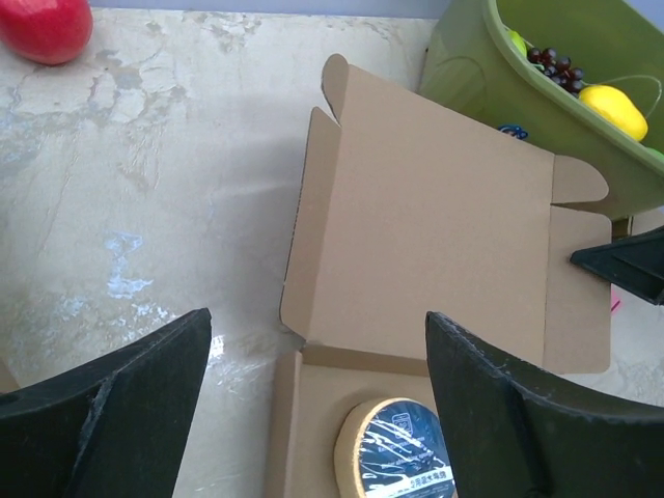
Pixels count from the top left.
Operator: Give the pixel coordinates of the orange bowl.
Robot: I can't see the orange bowl here.
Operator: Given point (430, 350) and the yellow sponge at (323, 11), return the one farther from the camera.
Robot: This image doesn't seem to have a yellow sponge in it.
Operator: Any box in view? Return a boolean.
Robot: true
